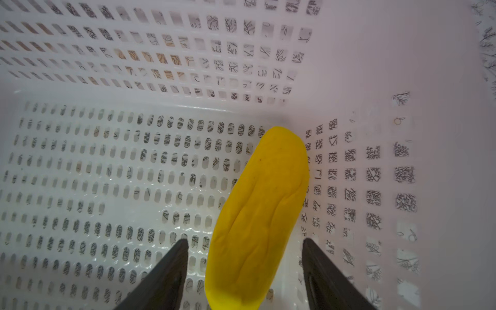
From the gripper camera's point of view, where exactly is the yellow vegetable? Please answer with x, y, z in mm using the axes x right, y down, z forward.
11, 32, 108

